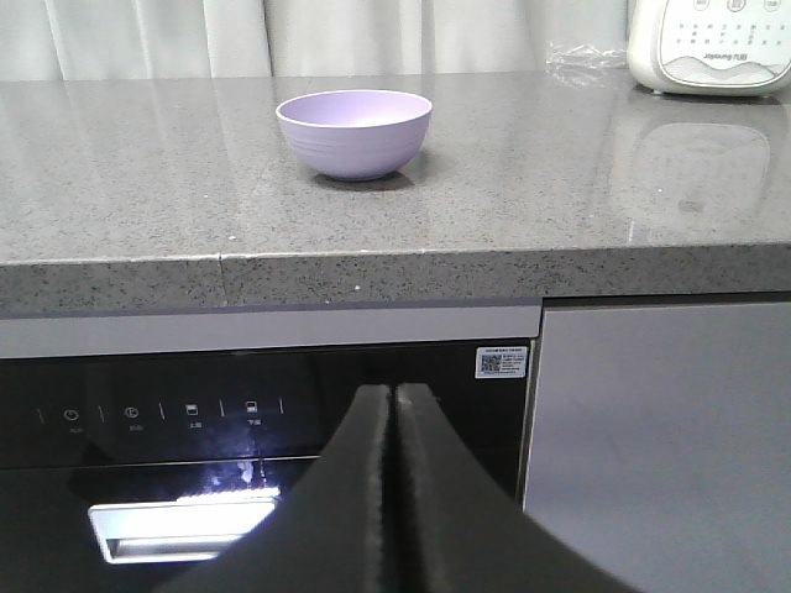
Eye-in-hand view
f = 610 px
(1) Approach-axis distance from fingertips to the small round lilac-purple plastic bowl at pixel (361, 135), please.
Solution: About 38.6 cm.
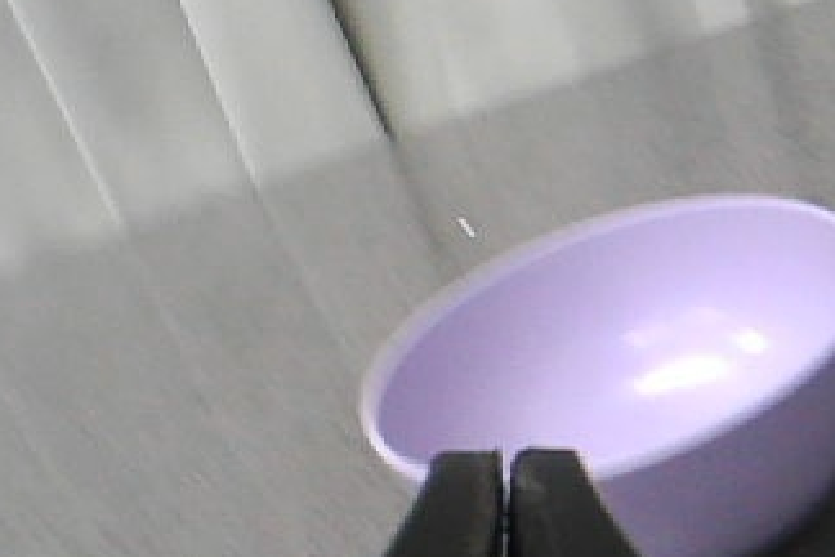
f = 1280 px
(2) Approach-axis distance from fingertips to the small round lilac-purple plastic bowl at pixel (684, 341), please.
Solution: About 23.4 cm.
